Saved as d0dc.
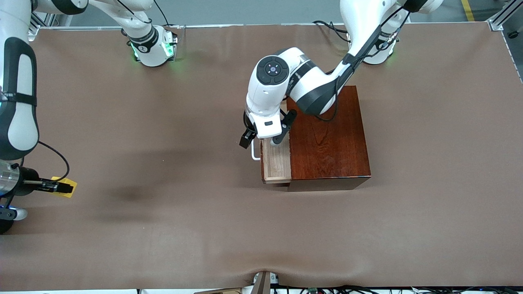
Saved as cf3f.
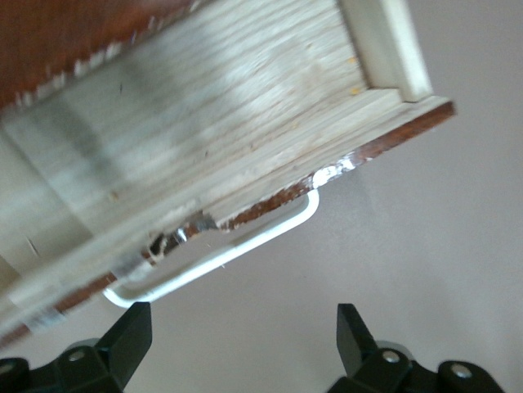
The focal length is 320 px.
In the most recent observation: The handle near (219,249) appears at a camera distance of 23 cm.
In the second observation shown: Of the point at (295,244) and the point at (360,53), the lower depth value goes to the point at (360,53).
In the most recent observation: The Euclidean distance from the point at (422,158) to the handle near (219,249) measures 27 cm.
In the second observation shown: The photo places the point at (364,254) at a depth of 40 cm.
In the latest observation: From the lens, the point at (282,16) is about 20 cm away.
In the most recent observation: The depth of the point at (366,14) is 18 cm.
